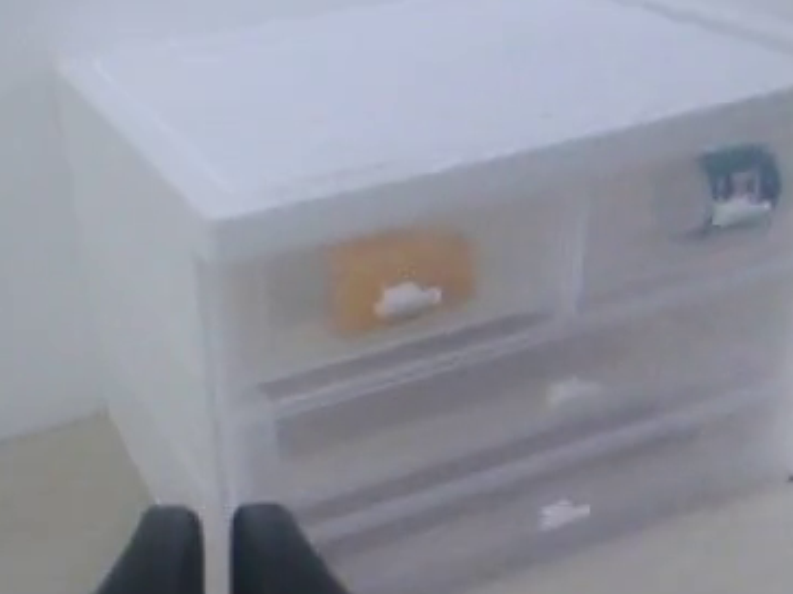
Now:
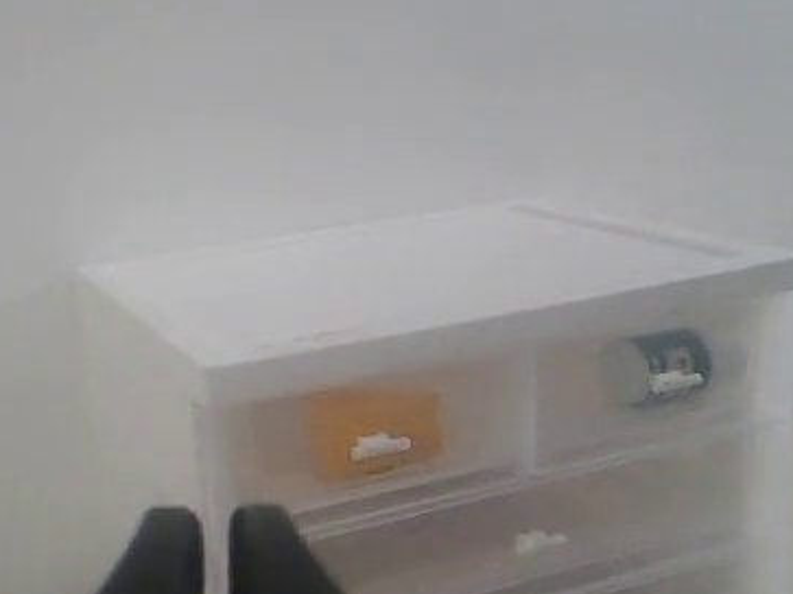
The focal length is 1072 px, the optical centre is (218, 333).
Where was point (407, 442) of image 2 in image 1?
[437, 293]
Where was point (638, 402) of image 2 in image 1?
[696, 232]
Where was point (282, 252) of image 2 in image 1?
[289, 51]
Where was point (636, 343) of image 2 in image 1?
[700, 163]
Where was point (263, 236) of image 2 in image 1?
[264, 29]
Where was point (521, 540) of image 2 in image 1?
[553, 389]
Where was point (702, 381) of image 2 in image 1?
[769, 208]
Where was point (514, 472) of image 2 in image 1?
[551, 316]
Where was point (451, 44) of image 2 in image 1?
out of view
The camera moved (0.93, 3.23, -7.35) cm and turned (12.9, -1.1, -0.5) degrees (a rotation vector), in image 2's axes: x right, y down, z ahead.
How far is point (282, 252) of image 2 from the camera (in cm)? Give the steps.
In image 1: (289, 51)
Lens distortion: small
Corrected for the turn = (289, 51) rotated by (-12.9, 1.1, 0.5) degrees = (308, 299)
Disparity in y = 299 - 252 = 47 px
Pixels from centre = 299 - 333 = -34 px
Depth = (focal length * move down - pixels from centre * move ahead) / disparity = (1072 * 3.23 - (-34) * (-7.35)) / 47 = (3462.56 - 249.9) / 47 = 3212.66 / 47 = 68.4 cm
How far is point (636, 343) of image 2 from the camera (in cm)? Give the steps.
In image 1: (700, 163)
Lens distortion: small
Corrected for the turn = (700, 163) rotated by (-12.9, 1.1, 0.5) degrees = (721, 410)
Disparity in x = 721 - 636 = 85 px
Pixels from centre = 721 - 218 = 503 px
Depth = (focal length * move right - pixels from centre * move ahead) / disparity = (1072 * 0.93 - 503 * (-7.35)) / 85 = (996.96 - (-3697.05)) / 85 = 4694.01 / 85 = 55.2 cm
